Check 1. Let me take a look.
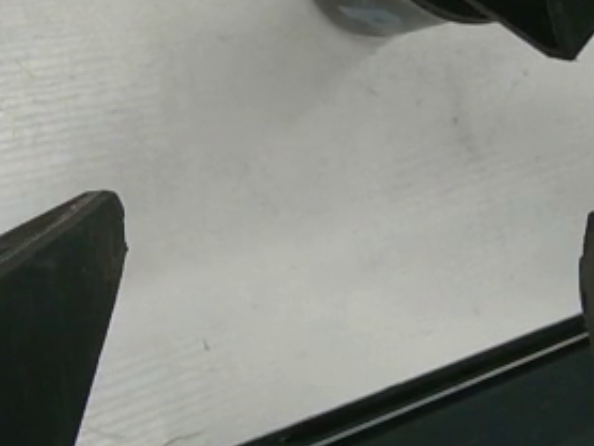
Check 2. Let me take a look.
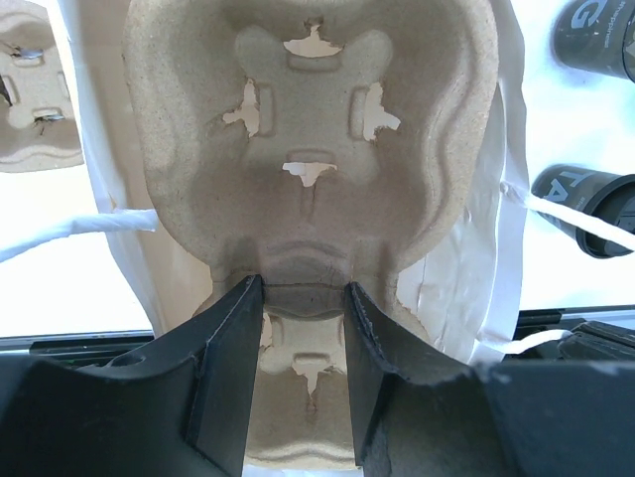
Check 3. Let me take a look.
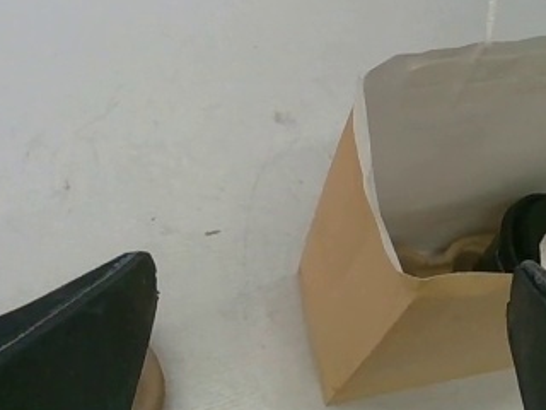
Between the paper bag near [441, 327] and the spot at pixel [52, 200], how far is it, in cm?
Around 35.6 cm.

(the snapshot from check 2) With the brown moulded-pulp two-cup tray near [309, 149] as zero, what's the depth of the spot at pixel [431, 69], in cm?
Around -2.8 cm.

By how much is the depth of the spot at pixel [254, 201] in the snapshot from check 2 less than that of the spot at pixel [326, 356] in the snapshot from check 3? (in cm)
32.8 cm.

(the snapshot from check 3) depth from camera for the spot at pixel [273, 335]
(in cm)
Around 53.1 cm.

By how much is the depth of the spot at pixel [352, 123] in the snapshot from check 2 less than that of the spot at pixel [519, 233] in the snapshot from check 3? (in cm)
31.1 cm.

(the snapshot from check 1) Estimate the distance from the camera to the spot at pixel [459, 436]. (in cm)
Around 39.5 cm.

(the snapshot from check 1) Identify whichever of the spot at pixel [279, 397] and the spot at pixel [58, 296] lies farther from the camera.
The spot at pixel [279, 397].

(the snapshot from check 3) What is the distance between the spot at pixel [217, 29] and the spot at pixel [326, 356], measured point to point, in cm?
Around 34.5 cm.

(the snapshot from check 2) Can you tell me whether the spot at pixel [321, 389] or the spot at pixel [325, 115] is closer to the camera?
The spot at pixel [325, 115].

